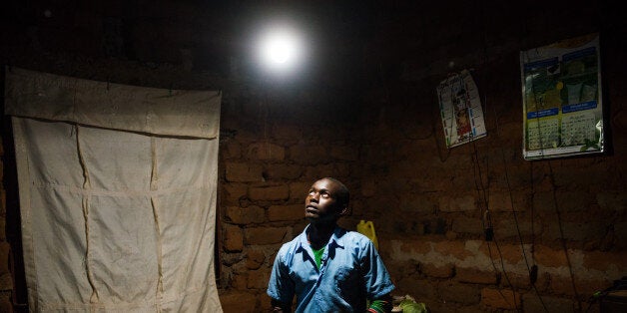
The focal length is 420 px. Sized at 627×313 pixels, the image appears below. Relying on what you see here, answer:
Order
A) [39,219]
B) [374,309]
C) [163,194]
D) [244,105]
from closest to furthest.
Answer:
1. [374,309]
2. [39,219]
3. [163,194]
4. [244,105]

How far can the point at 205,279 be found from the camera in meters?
3.38

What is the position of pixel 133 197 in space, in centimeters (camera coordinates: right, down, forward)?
(-133, 31, 313)

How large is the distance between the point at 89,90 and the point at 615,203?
3.65 m

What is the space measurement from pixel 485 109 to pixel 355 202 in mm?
1609

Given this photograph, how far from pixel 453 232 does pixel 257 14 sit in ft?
8.65

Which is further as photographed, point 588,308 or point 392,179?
point 392,179

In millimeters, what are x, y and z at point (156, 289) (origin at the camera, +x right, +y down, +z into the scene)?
(-1164, 987, 3137)

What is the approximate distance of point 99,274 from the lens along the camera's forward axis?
2918 millimetres

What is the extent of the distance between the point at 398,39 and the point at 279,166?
5.60 ft

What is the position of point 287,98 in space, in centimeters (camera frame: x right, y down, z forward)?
(-26, -56, 409)

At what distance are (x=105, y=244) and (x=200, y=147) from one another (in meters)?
1.01

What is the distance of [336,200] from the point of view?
2.51 m

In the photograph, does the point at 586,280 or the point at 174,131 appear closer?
the point at 586,280

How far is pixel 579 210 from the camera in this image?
114 inches

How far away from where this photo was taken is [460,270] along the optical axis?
3547 mm

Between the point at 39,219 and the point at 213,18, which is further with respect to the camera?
the point at 213,18

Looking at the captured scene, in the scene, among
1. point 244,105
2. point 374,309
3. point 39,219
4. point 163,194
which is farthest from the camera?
point 244,105

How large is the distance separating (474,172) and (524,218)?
1.76 ft

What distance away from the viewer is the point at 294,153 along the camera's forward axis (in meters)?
4.07

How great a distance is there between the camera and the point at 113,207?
3039mm

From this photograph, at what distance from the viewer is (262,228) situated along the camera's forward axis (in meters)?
3.80

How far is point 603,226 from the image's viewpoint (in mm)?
2779
